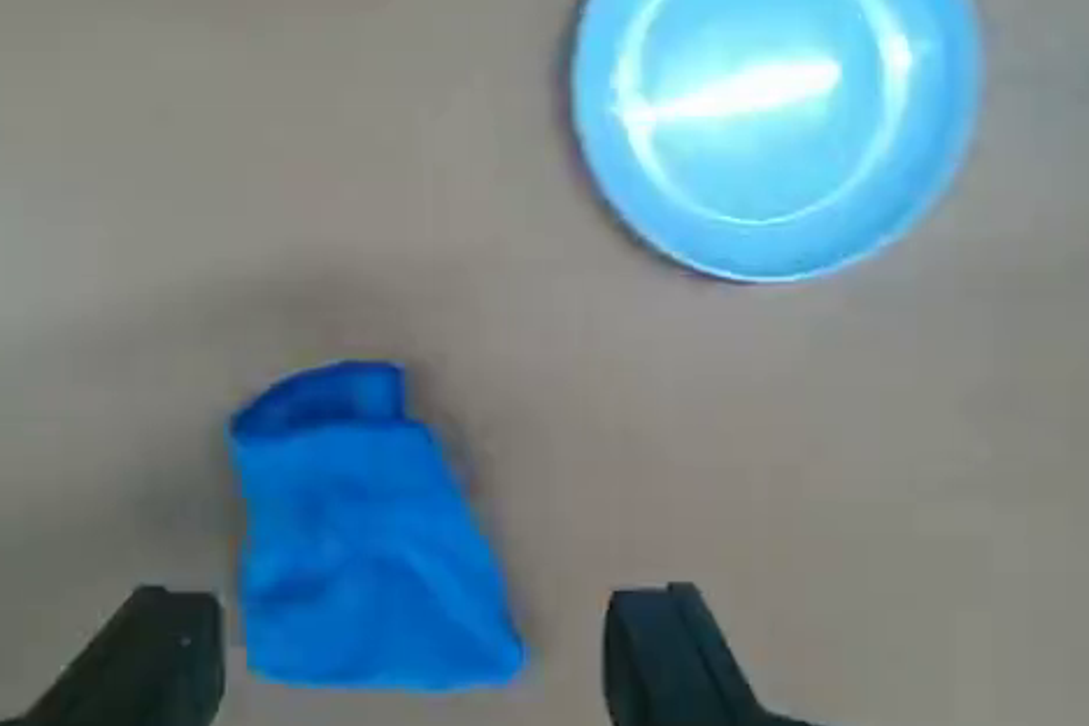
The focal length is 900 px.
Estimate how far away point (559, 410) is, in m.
0.483
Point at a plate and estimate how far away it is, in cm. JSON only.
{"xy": [773, 70], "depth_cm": 45.7}
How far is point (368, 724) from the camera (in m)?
0.503
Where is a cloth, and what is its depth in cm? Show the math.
Location: (364, 543)
Opposite edges: (356, 360), (389, 687)
Span in the image = √((389 - 356)² + (687 - 360)²) = 329 px
Actual span ≈ 17.0 cm
Depth = focal length · actual span / span in the image = 900 · 17.0 / 329 = 46.5 cm
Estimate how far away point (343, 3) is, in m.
0.456
